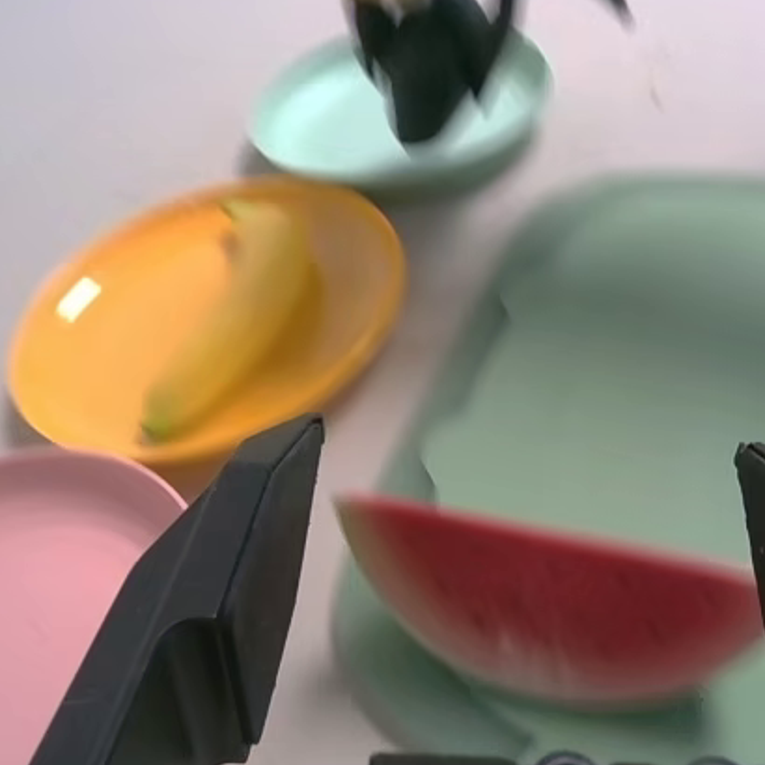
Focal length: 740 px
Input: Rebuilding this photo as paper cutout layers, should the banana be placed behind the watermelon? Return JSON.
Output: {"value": "yes"}
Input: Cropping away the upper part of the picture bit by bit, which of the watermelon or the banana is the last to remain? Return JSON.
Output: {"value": "the watermelon"}
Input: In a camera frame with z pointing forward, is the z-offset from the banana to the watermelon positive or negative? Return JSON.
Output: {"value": "negative"}
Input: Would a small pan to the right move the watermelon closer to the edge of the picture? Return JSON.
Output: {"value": "no"}
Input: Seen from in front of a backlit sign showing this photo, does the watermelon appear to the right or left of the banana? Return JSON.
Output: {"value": "right"}
